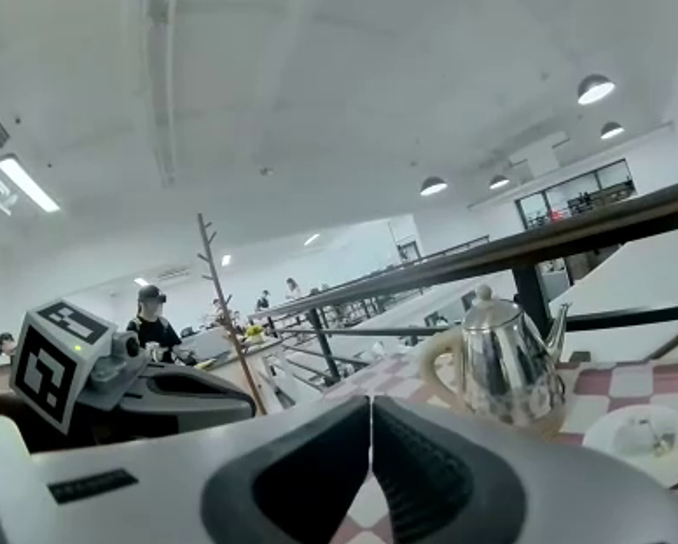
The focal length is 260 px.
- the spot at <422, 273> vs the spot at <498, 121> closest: spot at <422, 273>
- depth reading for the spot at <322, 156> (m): 4.6
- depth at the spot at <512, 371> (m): 0.3
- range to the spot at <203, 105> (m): 2.9
